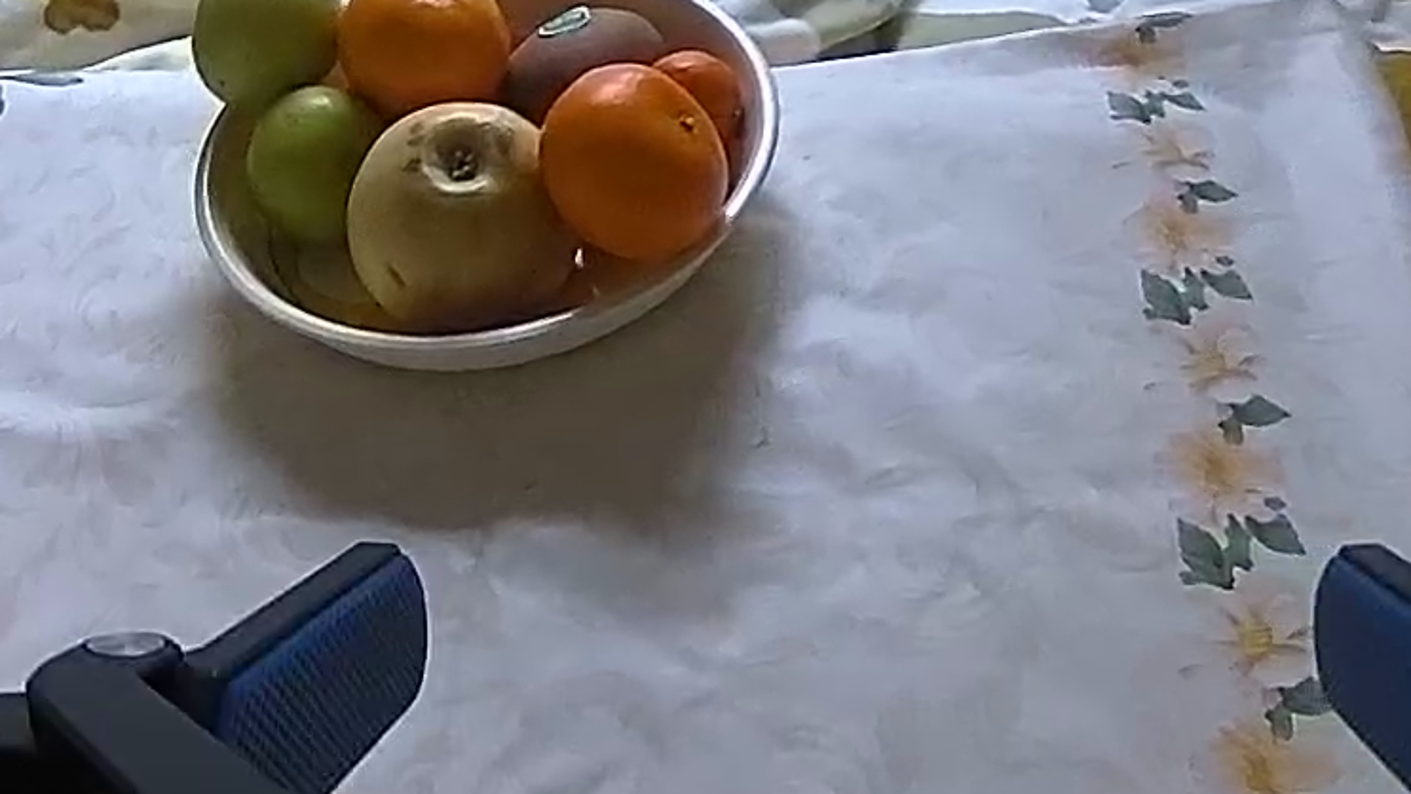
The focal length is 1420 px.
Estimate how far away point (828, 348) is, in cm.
42.3
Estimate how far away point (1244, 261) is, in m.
0.447
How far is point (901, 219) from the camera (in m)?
0.462
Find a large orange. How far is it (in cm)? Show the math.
Pixel: (633, 158)
Opposite edges: (573, 86), (692, 244)
Span in the image = √((692 - 573)² + (244 - 86)²) = 198 px
Physical span ≈ 5.6 cm
Distance = focal length × physical span / span in the image = 1420 × 5.6 / 198 = 40.2 cm
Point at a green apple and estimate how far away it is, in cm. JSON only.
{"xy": [264, 19], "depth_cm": 42.9}
